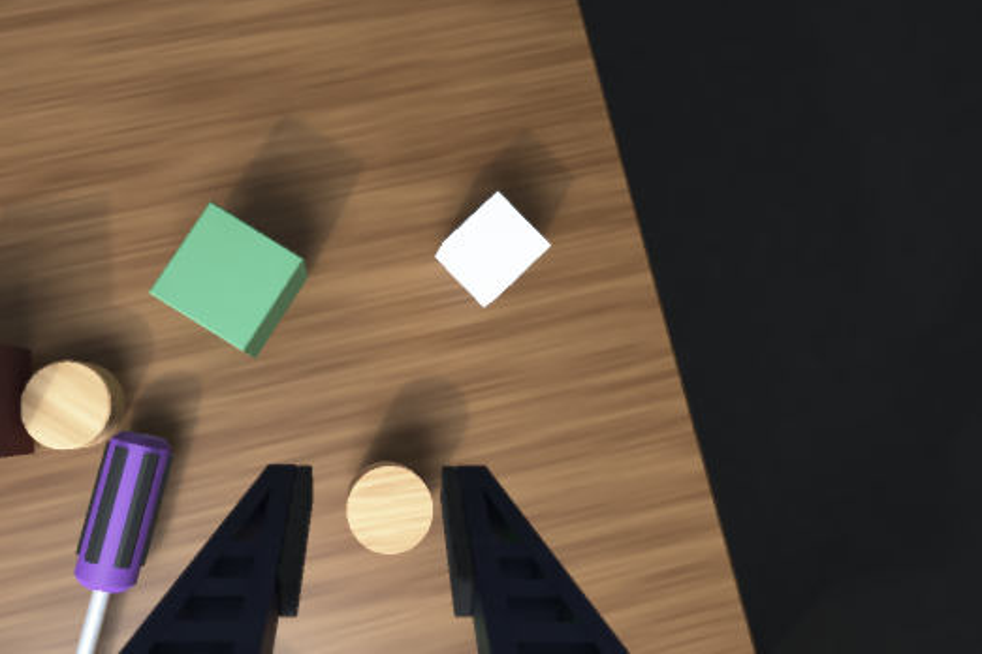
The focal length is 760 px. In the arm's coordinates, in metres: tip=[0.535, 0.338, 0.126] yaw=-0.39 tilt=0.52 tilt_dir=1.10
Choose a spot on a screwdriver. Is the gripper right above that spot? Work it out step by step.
Screwdriver: pixel (119, 523)
Spot straight below the gripper: (355, 439)
Offset right in the picture ≈ -0.087 m
Offset up in the picture ≈ -0.029 m
Picture right, in the arm's axes = (cos(yaw), sin(yaw)) = (cos(-0.39), sin(-0.39)) = (0.925, -0.380)
Picture up, in the arm's axes = (-sin(yaw), cos(yaw)) = (0.380, 0.925)
Move = offset right × picture right + offset up × picture up = -0.087 × (0.925, -0.380) + (-0.029) × (0.380, 0.925) = (-0.091, 0.006) m
Goal = tip + move = (0.535, 0.338) + (-0.091, 0.006) = (0.444, 0.344) m
Distance to move = √((-0.091)² + 0.006²) = 0.091 m
Lined up (within 0.02 m)? 0.091 ≥ 0.02, so no
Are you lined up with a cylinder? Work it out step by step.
Cylinder: pixel (388, 508)
Spot straight below the gripper: (355, 439)
Offset right in the picture ≈ 0.012 m
Offset up in the picture ≈ -0.024 m
Picture right, in the arm's axes = (cos(yaw), sin(yaw)) = (cos(-0.39), sin(-0.39)) = (0.925, -0.380)
Picture up, in the arm's axes = (-sin(yaw), cos(yaw)) = (0.380, 0.925)
Move = offset right × picture right + offset up × picture up = 0.012 × (0.925, -0.380) + (-0.024) × (0.380, 0.925) = (0.002, -0.027) m
Goal = tip + move = (0.535, 0.338) + (0.002, -0.027) = (0.537, 0.311) m
Distance to move = √(0.002² + (-0.027)²) = 0.027 m
Lined up (within 0.02 m)? 0.027 ≥ 0.02, so no
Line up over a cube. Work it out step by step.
Cube: pixel (232, 279)
Spot straight below the gripper: (355, 439)
Offset right in the picture ≈ -0.046 m
Offset up in the picture ≈ 0.060 m
Picture right, in the arm's axes = (cos(yaw), sin(yaw)) = (cos(-0.39), sin(-0.39)) = (0.925, -0.380)
Picture up, in the arm's axes = (-sin(yaw), cos(yaw)) = (0.380, 0.925)
Move = offset right × picture right + offset up × picture up = -0.046 × (0.925, -0.380) + 0.060 × (0.380, 0.925) = (-0.020, 0.073) m
Goal = tip + move = (0.535, 0.338) + (-0.020, 0.073) = (0.515, 0.411) m
Distance to move = √((-0.020)² + 0.073²) = 0.076 m
Lined up to begin with (within 0.02 m)? 0.076 ≥ 0.02, so no
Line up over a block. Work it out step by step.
Block: pixel (491, 249)
Spot straight below the gripper: (355, 439)
Offset right in the picture ≈ 0.053 m
Offset up in the picture ≈ 0.075 m
Picture right, in the arm's axes = (cos(yaw), sin(yaw)) = (cos(-0.39), sin(-0.39)) = (0.925, -0.380)
Picture up, in the arm's axes = (-sin(yaw), cos(yaw)) = (0.380, 0.925)
Move = offset right × picture right + offset up × picture up = 0.053 × (0.925, -0.380) + 0.075 × (0.380, 0.925) = (0.078, 0.049) m
Goal = tip + move = (0.535, 0.338) + (0.078, 0.049) = (0.613, 0.387) m
Distance to move = √(0.078² + 0.049²) = 0.092 m
Lined up to begin with (within 0.02 m)? 0.092 ≥ 0.02, so no
